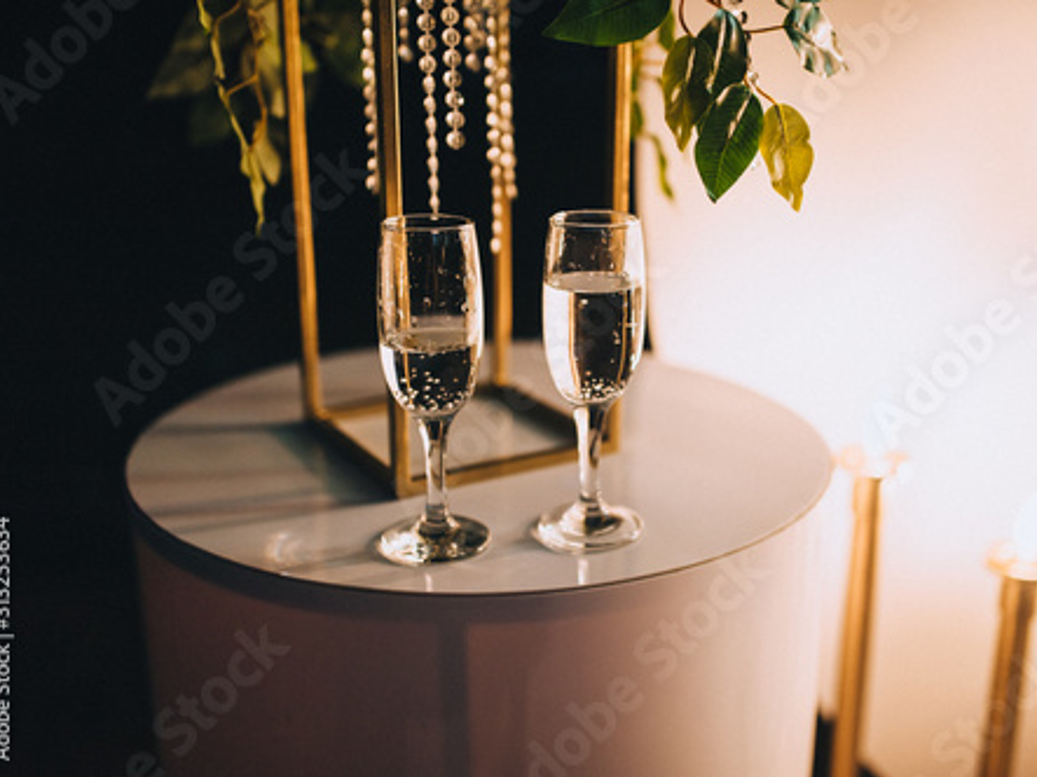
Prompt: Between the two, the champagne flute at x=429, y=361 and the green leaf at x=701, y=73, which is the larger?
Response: the champagne flute

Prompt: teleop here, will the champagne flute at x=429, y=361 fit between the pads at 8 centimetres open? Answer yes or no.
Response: yes

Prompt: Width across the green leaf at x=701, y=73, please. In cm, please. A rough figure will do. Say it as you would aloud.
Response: four centimetres

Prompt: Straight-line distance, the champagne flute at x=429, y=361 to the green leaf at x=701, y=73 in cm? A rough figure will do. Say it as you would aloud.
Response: twenty-three centimetres

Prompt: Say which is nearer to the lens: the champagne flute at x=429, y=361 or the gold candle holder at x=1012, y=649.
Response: the champagne flute

